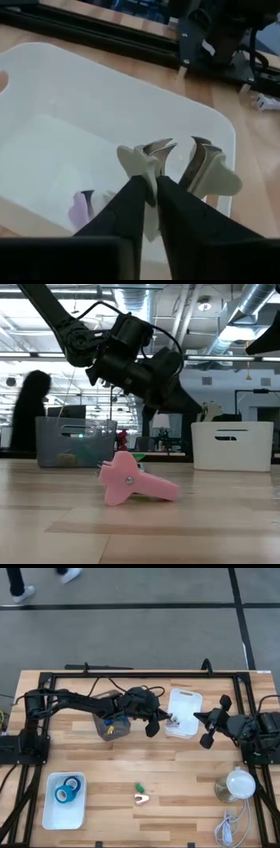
In the pointing direction, the distance still to close between the jaws and the stapler remover located at x=208, y=168 is 0.6 in.
Compared with the fingertips, the stapler remover located at x=208, y=168 sits off to the side by 1.1 in to the right.
